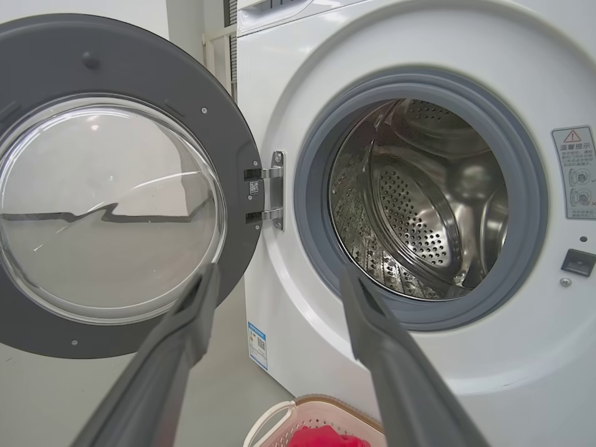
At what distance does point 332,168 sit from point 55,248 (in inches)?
16.31

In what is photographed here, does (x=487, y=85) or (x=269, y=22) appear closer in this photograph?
(x=487, y=85)

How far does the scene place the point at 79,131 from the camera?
1.056 ft

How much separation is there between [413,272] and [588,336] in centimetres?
44.8

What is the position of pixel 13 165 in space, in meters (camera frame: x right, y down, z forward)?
(-0.310, -0.063, 0.294)

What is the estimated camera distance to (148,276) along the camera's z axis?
0.41 metres

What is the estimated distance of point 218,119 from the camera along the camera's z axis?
16.75 inches

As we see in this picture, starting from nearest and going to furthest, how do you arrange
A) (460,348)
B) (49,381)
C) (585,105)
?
(585,105) → (460,348) → (49,381)

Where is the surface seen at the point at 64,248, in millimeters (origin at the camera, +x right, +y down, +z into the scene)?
(-282, 31, 337)

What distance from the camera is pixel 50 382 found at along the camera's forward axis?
0.62 m

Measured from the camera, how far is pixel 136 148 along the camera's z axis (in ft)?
1.19

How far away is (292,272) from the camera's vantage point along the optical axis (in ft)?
1.87

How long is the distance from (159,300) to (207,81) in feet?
1.05

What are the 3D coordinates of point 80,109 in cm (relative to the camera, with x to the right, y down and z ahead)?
(-25.0, -13.1, 32.0)

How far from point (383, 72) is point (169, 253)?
0.37 meters

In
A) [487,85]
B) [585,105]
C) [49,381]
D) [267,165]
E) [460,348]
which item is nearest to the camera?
[585,105]

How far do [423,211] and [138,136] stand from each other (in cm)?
60.1

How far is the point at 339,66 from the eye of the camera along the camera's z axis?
402 mm

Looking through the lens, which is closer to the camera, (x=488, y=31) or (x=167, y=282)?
(x=488, y=31)

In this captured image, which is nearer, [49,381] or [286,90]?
[286,90]

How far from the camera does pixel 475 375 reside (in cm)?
38.1

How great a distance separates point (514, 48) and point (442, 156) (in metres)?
0.39

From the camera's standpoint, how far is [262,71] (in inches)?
18.54
